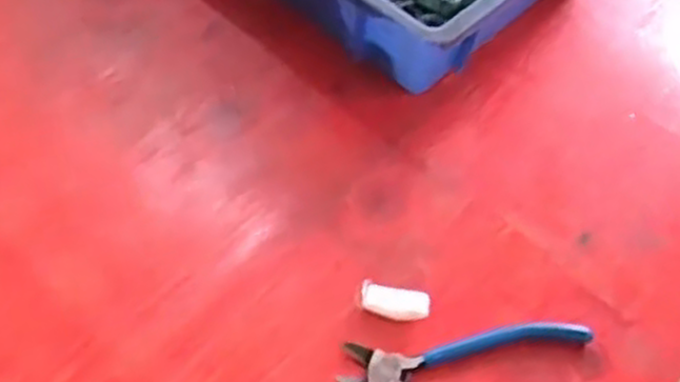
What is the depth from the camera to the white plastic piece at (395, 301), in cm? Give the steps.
Opposite edges: (360, 296), (430, 310)
True span parallel to the image plane ≈ 4.3 cm
Span in pixels = √((430 − 360)² + (310 − 296)²) = 71 px
Focal length ≈ 820 px
Distance from the camera = focal length × true span / span in pixels = 820 × 4.3 / 71 = 49.7 cm
